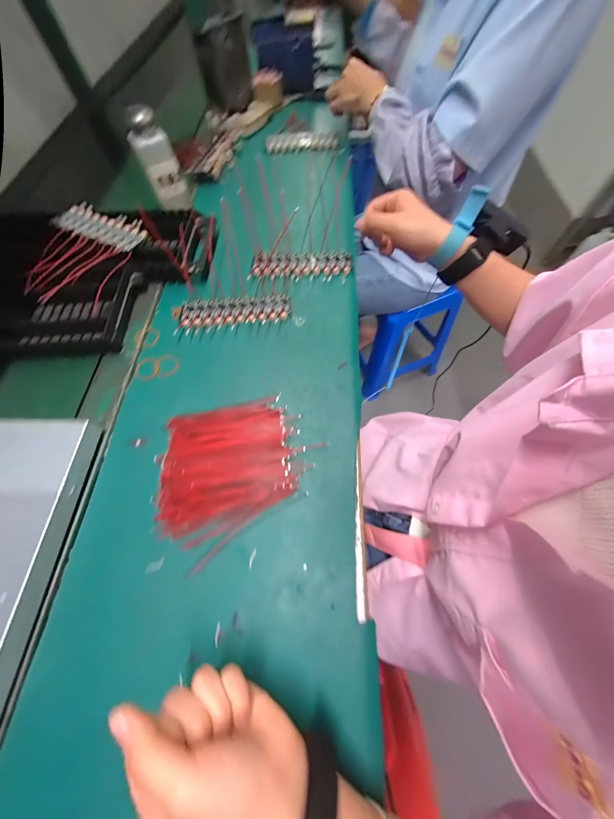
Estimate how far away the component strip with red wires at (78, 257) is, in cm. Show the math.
Opposite edges: (85, 202), (42, 304)
Real size ≈ 17.1 cm
Size in pixels = sqrt((85 - 42)^2 + (304 - 202)^2) = 111 px
Focal length ≈ 260 px
Distance = focal length * real size / size in pixels = 260 * 17.1 / 111 = 40.1 cm
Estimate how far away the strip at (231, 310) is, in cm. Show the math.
Opposite edges: (173, 317), (290, 306)
Real size ≈ 17.5 cm
Size in pixels = sqrt((290 - 173)^2 + (317 - 306)^2) = 118 px
Distance = focal length * real size / size in pixels = 260 * 17.5 / 118 = 38.6 cm
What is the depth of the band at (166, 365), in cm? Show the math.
Opposite edges: (154, 366), (179, 366)
Real size ≈ 3.4 cm
Size in pixels = 179 - 154 = 25 px
Distance = focal length * real size / size in pixels = 260 * 3.4 / 25 = 35.4 cm
